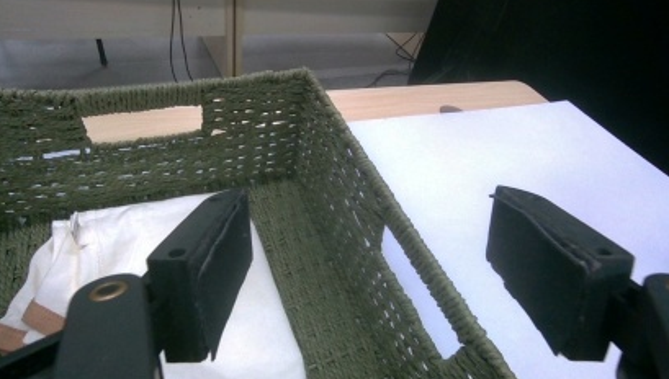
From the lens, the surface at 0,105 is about 21.6 centimetres away.
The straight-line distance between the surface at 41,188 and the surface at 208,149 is 12.1 centimetres.
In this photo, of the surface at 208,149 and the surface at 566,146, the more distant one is the surface at 566,146.
